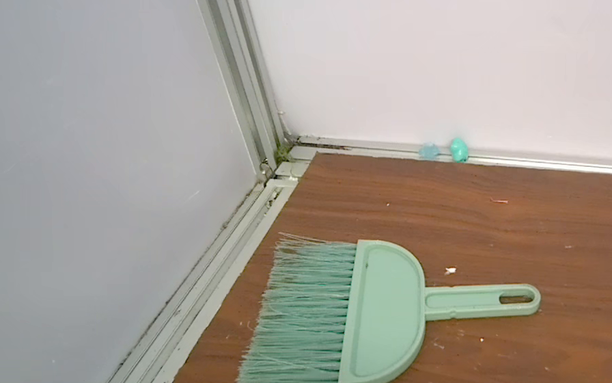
**Depth of the green brush @ <348, 319> from the viewer?
[A] 484 mm [B] 300 mm [C] 780 mm [D] 186 mm**
[B] 300 mm

**Of the surface at <292, 167> and the surface at <552, 76>, which sits deeper in the scene?
[A] the surface at <292, 167> [B] the surface at <552, 76>**
[A] the surface at <292, 167>

**Of the surface at <320, 107> and the surface at <181, 228>, which lies nearer to the camera?
[A] the surface at <181, 228> [B] the surface at <320, 107>**
[A] the surface at <181, 228>

**Would the surface at <597, 91> be more than 200 mm from the camera in this shot?
[A] No [B] Yes**
[B] Yes

**What's the extra depth of the surface at <256, 130> beyond the surface at <485, 171>?
[A] 115 mm [B] 479 mm [C] 234 mm [D] 979 mm**
[A] 115 mm

